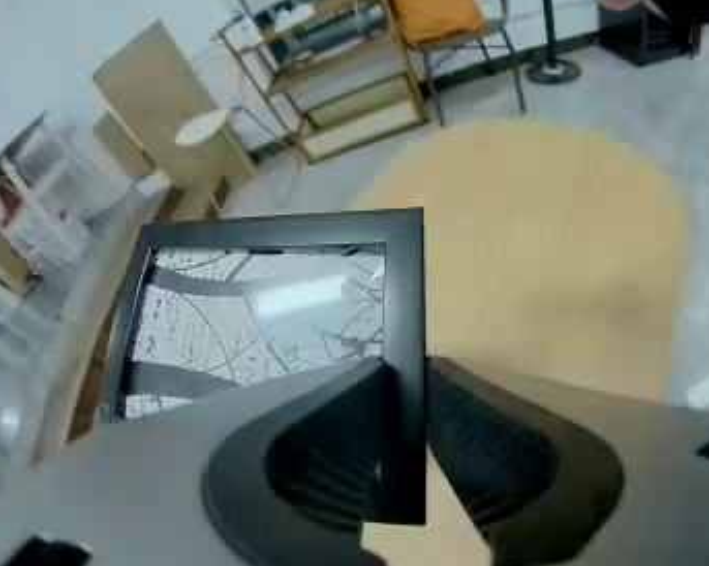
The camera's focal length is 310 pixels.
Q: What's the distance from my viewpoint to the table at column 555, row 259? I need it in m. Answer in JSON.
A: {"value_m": 0.348}
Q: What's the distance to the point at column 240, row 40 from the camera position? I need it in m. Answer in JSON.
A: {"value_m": 1.062}
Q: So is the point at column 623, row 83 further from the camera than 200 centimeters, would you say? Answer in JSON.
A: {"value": false}
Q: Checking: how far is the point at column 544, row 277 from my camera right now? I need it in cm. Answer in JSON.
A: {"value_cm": 34.5}
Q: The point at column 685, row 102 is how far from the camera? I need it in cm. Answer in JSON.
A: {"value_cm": 72.7}
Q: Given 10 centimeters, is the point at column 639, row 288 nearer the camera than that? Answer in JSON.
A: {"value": false}
